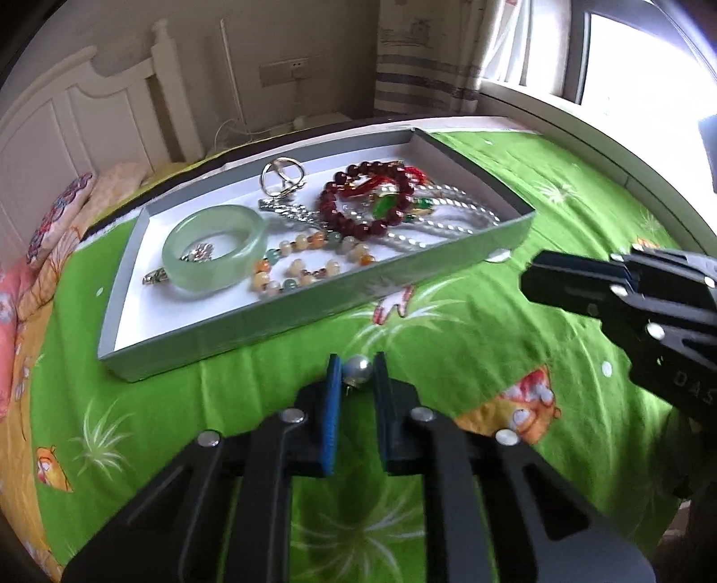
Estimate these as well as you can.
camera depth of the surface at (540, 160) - 284 mm
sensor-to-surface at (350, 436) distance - 111 mm
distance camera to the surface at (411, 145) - 261 mm
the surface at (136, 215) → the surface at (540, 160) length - 535 mm
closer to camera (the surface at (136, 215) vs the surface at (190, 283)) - the surface at (190, 283)
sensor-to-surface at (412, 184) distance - 167 mm
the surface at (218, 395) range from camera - 123 mm
